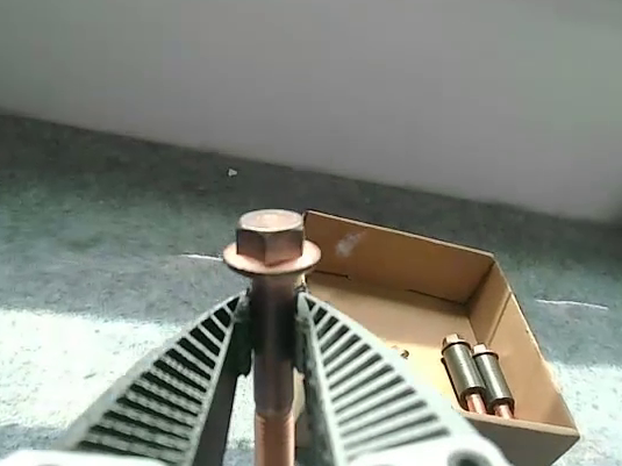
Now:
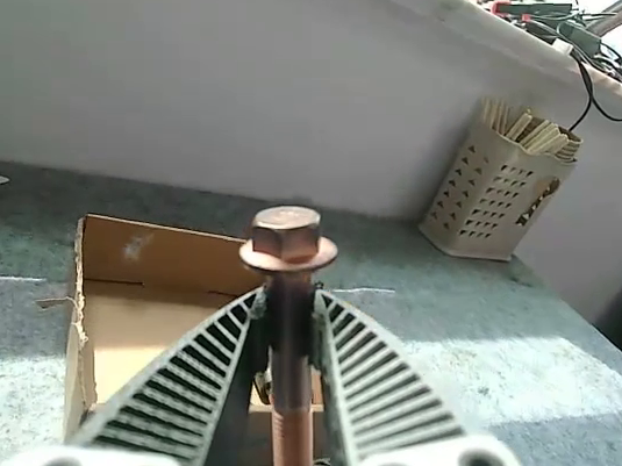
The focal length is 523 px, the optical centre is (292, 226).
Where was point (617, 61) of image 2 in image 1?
out of view
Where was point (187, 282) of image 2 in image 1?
[388, 279]
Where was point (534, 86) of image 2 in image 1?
out of view
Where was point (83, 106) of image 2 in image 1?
[302, 109]
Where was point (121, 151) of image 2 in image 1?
[331, 149]
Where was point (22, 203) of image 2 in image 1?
[250, 195]
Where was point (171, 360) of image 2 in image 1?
on the gripper
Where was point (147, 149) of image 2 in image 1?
[354, 147]
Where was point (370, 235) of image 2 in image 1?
[582, 243]
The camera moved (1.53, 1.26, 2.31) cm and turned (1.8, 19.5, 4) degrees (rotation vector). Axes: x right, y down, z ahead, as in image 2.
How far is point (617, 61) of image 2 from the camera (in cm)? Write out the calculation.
In image 1: out of view, so can't triangulate
Depth ≈ 68.2 cm
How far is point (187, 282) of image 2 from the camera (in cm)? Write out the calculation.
In image 1: (388, 279)
Lens distortion: small
Without the rotation = (388, 279) rotated by (-1.8, -19.5, -4) degrees = (212, 295)
Parallax in x = 212 - 187 = 25 px
Pixels from centre = 212 - 292 = -80 px
Depth = (focal length * move right - pixels from centre * move ahead) / parallax = (523 * 1.53 - (-80) * 2.31) / 25 = (800.19 - (-184.8)) / 25 = 984.99 / 25 = 39.4 cm
